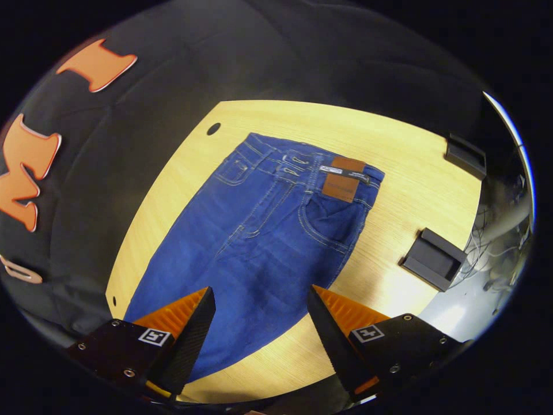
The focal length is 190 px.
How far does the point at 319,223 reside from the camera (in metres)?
0.217

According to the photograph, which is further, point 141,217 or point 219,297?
point 141,217

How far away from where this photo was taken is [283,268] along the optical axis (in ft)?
0.708

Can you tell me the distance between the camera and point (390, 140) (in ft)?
0.759

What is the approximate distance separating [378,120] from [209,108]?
53.0 cm

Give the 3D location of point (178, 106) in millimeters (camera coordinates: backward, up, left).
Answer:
(-417, 351, 284)

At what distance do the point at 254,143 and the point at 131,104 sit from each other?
37.2 cm

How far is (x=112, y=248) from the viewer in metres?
0.477

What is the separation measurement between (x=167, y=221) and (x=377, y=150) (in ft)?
1.525

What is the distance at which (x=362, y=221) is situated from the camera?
19.2 centimetres

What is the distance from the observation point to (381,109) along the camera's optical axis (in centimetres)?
53.3

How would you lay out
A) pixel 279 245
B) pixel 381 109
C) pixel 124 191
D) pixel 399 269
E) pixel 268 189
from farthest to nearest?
pixel 381 109 → pixel 124 191 → pixel 268 189 → pixel 279 245 → pixel 399 269

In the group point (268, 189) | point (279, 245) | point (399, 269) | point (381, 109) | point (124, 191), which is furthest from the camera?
point (381, 109)

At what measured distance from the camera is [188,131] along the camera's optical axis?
20.26 inches

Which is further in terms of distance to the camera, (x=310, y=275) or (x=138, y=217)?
(x=138, y=217)

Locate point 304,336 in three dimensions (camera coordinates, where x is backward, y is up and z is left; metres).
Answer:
(-0.173, -0.181, -0.041)

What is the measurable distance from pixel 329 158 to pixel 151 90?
497mm

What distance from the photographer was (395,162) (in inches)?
8.59

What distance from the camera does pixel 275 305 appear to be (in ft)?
0.652

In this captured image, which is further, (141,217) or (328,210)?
(141,217)

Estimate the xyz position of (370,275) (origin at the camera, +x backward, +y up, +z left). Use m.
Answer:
(-0.182, -0.089, -0.113)

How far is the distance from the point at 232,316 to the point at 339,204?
223 millimetres

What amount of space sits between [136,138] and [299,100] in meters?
0.613
